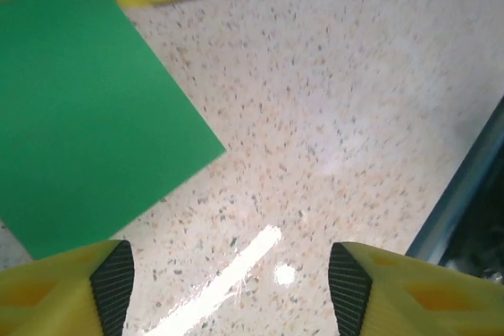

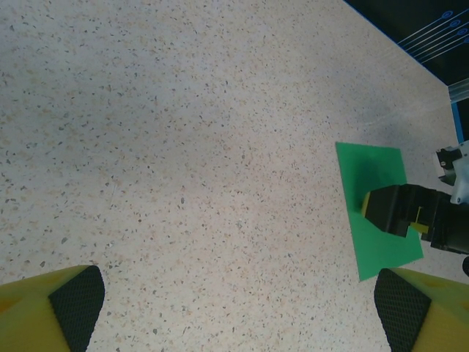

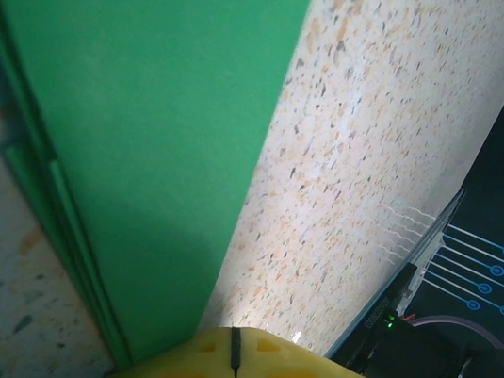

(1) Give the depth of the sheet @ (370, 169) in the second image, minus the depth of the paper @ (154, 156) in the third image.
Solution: 0.391 m
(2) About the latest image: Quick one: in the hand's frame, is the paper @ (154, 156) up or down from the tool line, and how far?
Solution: 0.057 m up
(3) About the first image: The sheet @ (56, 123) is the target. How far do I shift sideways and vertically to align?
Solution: 0.082 m to the left, 0.003 m up
